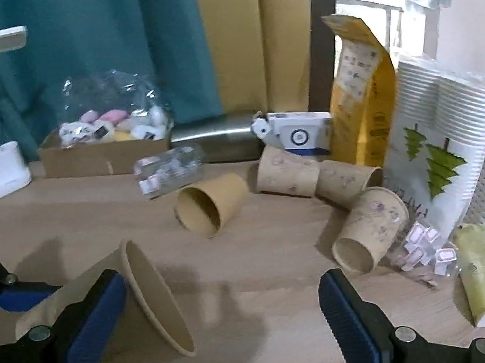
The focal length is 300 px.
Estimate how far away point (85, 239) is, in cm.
38.8
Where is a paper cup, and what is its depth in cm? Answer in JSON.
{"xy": [197, 216], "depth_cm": 40.8}
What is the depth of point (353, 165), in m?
0.385
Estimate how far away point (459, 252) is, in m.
0.253
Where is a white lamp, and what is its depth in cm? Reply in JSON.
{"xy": [6, 173], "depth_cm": 50.0}
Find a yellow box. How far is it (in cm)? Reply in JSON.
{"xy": [364, 85], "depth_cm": 36.7}
